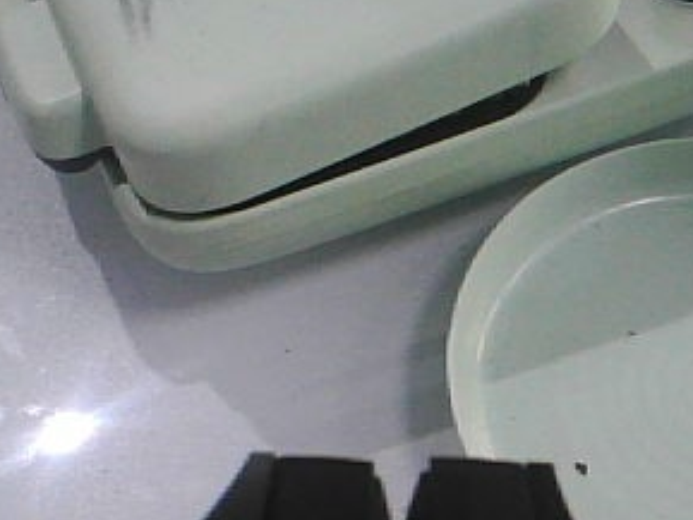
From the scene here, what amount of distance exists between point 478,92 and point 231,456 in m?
0.139

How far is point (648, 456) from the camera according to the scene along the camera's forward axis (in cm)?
36.2

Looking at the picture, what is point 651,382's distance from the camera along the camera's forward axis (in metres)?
0.376

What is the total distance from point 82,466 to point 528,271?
16.1 cm

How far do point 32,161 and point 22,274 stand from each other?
52 millimetres

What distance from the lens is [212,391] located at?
0.390 meters

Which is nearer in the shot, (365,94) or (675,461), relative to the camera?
(365,94)

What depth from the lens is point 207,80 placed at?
33.5 centimetres

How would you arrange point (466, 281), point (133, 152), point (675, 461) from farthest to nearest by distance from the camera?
point (466, 281) → point (675, 461) → point (133, 152)

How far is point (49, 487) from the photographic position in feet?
1.228

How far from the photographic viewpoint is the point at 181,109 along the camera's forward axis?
332 millimetres

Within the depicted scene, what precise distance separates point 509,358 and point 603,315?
0.119 feet

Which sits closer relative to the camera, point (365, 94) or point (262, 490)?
point (262, 490)

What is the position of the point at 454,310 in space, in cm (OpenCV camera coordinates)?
(3.5, 1.6, 37.6)

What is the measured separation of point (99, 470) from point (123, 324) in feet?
0.178

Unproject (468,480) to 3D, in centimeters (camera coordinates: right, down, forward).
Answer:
(1.1, 2.0, 10.7)

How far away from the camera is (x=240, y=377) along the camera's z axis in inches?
15.48

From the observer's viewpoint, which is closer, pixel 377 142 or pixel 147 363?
pixel 377 142

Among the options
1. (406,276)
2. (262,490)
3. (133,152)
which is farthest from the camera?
(406,276)

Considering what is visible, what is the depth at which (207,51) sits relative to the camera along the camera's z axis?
1.115 ft

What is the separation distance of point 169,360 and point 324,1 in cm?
13.3

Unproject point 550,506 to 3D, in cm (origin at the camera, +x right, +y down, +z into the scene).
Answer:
(1.8, 2.2, 10.3)

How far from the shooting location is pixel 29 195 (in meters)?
0.444
